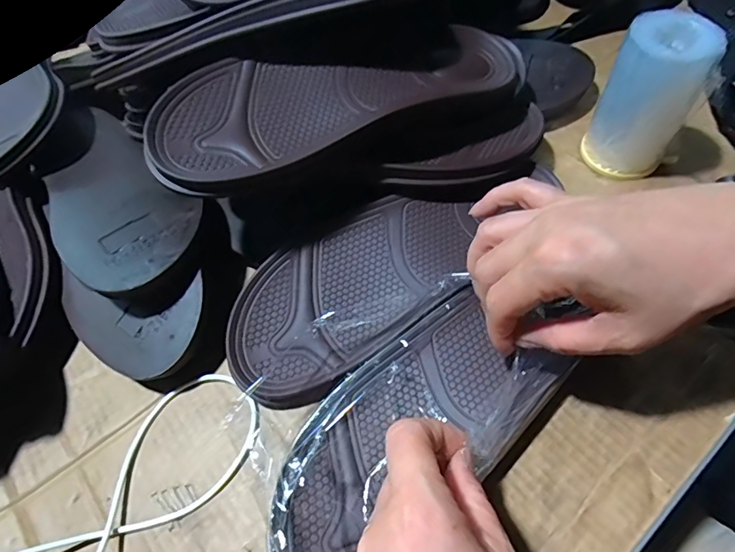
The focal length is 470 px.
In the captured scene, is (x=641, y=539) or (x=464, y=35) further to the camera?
(x=464, y=35)

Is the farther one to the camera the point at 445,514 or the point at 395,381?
the point at 395,381

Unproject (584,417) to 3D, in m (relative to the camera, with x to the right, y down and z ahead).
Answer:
(0.133, 0.087, 0.288)

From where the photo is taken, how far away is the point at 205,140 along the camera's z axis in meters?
0.292

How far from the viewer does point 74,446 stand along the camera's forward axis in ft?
1.026

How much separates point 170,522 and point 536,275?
25.2cm

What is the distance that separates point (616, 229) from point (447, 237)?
0.480ft

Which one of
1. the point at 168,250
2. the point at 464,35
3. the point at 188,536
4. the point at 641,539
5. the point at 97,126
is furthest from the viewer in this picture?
the point at 97,126

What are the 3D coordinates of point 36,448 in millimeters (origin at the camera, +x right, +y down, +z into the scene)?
(-220, 115, 313)

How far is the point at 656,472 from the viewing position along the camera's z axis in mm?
267

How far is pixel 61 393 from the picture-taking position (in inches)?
13.01

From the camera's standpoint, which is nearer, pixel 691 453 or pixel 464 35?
pixel 691 453

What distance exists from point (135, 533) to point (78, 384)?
0.378ft

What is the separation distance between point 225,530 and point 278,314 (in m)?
0.133

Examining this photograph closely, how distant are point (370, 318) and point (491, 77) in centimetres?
20.4

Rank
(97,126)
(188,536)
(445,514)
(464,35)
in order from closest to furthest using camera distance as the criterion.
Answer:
1. (445,514)
2. (188,536)
3. (464,35)
4. (97,126)

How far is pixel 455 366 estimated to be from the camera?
0.972ft

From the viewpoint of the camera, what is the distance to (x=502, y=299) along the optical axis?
0.234 meters

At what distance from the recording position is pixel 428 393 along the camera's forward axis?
0.291 metres

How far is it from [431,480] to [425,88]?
10.13 inches

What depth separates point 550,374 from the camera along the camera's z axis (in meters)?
0.279

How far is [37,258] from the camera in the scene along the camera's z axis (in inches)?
13.76

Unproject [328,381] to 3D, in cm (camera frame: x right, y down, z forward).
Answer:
(-2.5, 6.8, 30.3)
